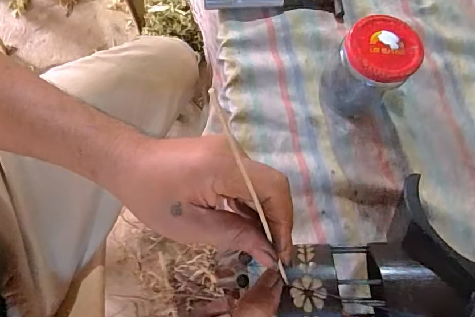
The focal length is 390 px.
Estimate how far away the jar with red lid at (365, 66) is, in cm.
38.1
